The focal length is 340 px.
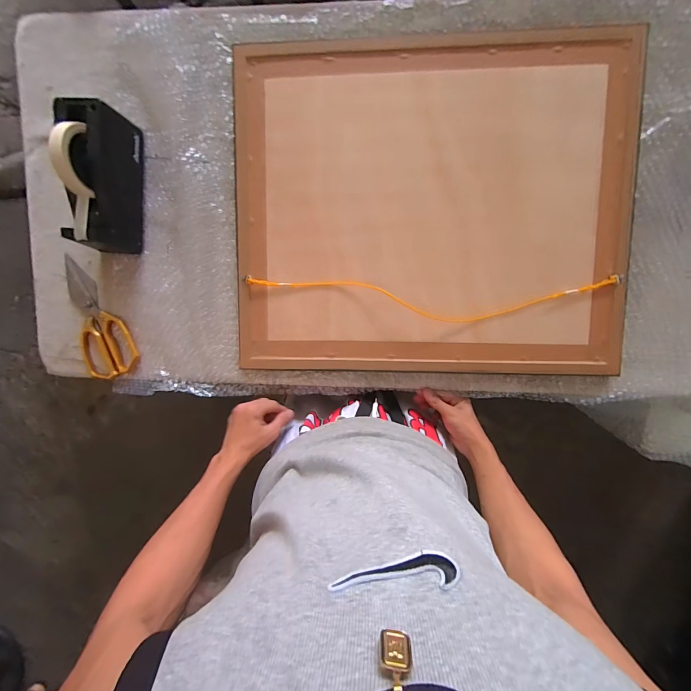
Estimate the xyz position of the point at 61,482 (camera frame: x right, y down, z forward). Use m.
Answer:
(-1.237, 0.596, 1.479)

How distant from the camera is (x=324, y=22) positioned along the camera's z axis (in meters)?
0.521

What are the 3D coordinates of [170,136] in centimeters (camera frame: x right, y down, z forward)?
(-28.1, -33.6, 54.6)

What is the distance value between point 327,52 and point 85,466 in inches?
70.71

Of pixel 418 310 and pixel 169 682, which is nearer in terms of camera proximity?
pixel 169 682

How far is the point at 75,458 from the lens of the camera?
1.477m

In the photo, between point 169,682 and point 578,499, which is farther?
point 578,499

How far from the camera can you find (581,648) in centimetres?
17.4

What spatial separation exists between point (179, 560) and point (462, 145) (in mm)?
662

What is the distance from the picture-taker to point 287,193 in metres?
0.545

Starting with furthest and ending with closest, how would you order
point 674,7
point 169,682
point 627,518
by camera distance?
point 627,518, point 674,7, point 169,682

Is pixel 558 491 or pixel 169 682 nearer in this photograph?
pixel 169 682

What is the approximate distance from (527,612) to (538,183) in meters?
0.546

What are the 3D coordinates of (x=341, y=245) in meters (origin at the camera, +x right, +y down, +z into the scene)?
(-0.006, -0.163, 0.554)

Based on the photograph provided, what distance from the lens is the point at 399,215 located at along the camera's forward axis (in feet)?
1.759

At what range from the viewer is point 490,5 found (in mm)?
504

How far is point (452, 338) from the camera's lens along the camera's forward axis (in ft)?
1.774

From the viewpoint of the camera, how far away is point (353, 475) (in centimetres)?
33.7

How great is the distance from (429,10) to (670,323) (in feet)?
1.989

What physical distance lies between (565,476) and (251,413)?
1598 millimetres

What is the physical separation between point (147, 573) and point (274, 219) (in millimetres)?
490

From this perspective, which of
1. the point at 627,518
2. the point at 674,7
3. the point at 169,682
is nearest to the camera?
the point at 169,682

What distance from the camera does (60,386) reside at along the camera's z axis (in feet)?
4.519
